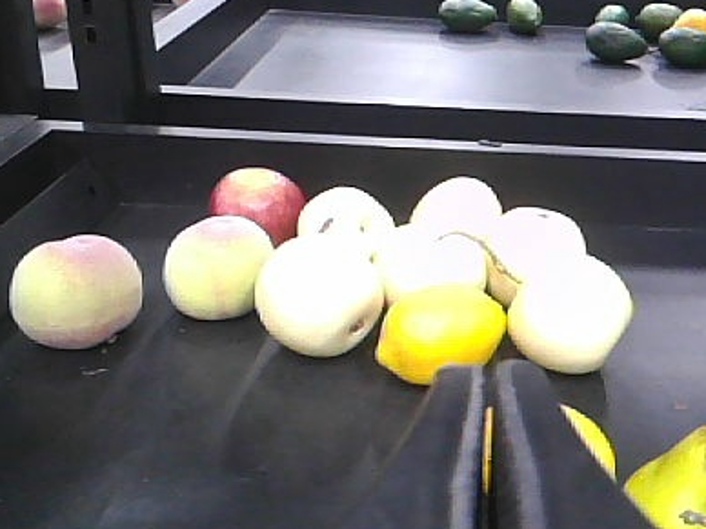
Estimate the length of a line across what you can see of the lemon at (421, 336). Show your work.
Actual span ~ 8.8 cm
Endpoints: (376, 354), (500, 307)
Span in pixels = sqrt((500 - 376)**2 + (354 - 307)**2) = 133 px
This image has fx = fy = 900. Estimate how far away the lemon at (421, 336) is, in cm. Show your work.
Distance from the camera = focal length * actual span / span in pixels = 900 * 8.8 / 133 = 59.5 cm
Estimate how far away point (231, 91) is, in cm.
91.9
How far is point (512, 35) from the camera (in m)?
1.50
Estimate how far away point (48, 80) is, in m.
0.96
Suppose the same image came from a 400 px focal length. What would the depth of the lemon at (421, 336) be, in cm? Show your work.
Distance from the camera = focal length * actual span / span in pixels = 400 * 8.8 / 133 = 26.5 cm
